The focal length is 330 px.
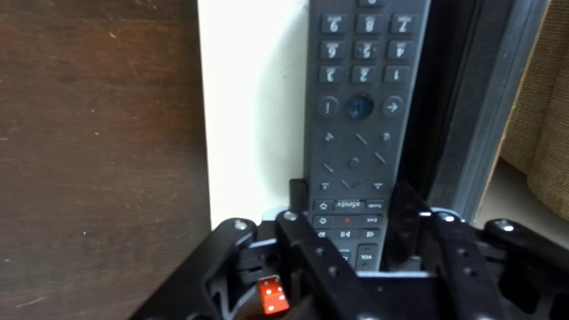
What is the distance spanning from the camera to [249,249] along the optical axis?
4.49 inches

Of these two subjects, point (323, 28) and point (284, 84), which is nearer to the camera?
point (323, 28)

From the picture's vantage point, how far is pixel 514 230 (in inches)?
4.50

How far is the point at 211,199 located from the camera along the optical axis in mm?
169

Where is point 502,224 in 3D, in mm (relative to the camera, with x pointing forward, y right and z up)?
(117, 77, -23)

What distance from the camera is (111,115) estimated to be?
0.142 m

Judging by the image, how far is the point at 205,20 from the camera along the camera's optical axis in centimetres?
13.5

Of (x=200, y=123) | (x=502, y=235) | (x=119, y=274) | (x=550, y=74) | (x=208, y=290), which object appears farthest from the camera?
(x=550, y=74)

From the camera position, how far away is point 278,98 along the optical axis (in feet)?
0.510

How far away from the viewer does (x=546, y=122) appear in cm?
39.6

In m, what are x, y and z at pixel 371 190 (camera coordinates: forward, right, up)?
(0.156, 0.041, -0.014)

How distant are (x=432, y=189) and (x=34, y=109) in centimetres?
18.2

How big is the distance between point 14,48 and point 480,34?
7.23 inches

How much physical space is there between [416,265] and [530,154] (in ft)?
1.188

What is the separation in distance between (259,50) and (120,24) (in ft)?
0.184

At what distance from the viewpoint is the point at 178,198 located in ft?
0.547

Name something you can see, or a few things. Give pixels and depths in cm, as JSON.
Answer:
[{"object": "flat white sheet", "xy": [240, 133], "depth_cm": 15.8}, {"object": "black remote control", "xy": [359, 111], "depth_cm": 14.0}, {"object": "dotted red block", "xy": [273, 297], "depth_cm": 19.5}]

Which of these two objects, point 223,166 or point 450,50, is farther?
point 223,166
